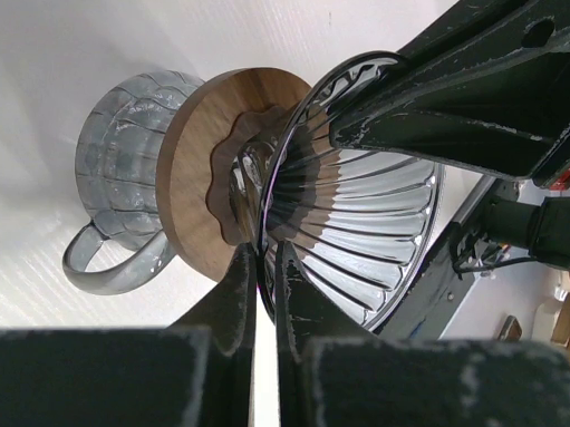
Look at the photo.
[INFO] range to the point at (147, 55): 0.253 meters.
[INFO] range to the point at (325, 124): 0.178 meters.
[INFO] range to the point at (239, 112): 0.180 meters.
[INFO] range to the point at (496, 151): 0.173 meters.
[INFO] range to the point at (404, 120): 0.170 meters.
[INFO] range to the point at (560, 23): 0.124 meters.
